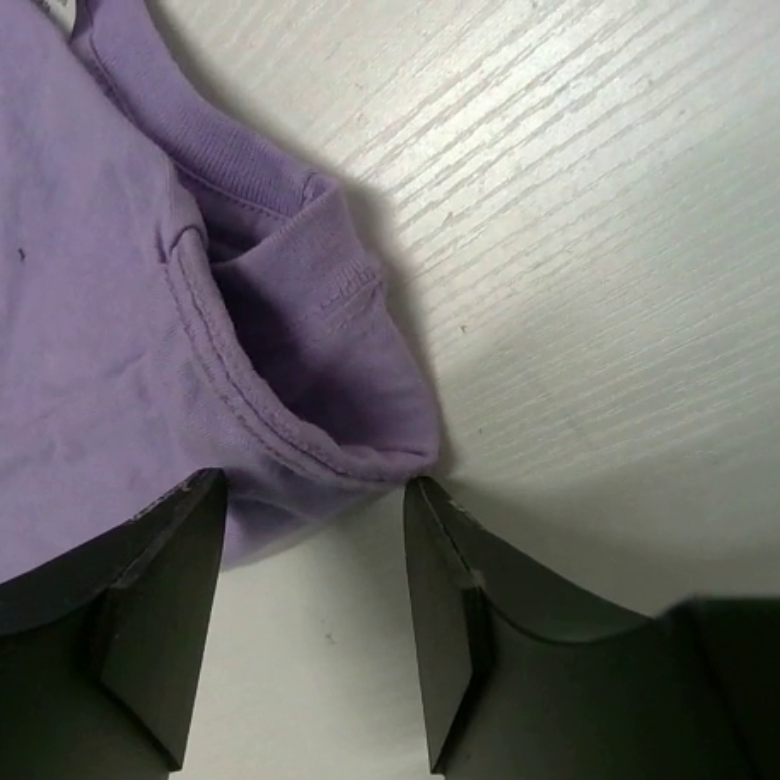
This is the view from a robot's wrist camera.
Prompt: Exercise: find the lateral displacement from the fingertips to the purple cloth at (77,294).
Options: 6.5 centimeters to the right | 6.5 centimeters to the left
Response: 6.5 centimeters to the left

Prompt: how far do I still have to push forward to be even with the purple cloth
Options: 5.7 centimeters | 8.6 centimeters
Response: 5.7 centimeters

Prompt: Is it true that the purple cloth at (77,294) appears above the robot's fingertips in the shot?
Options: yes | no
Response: yes

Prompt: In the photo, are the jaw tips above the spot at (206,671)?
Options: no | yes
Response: yes

